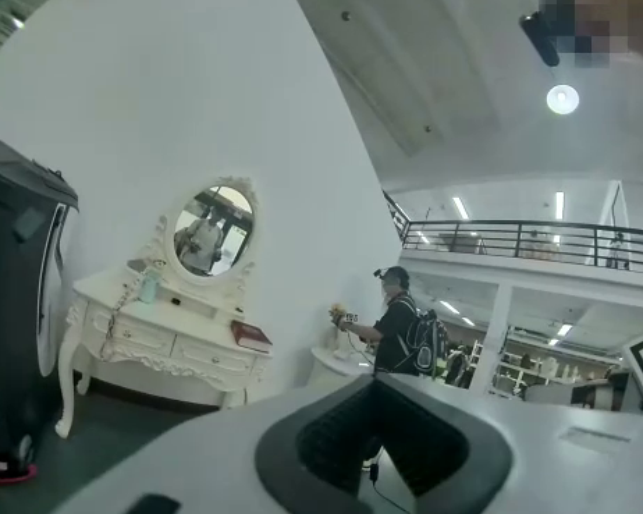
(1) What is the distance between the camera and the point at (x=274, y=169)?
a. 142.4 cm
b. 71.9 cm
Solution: a. 142.4 cm
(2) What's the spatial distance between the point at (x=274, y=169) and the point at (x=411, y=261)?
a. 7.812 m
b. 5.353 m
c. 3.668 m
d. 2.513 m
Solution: c. 3.668 m
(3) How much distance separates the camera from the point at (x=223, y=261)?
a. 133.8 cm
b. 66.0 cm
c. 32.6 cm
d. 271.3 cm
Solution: a. 133.8 cm
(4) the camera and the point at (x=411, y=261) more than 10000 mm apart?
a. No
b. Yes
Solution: a. No
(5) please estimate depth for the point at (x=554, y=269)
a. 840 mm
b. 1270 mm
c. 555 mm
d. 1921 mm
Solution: d. 1921 mm
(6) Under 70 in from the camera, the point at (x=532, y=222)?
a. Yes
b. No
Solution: b. No
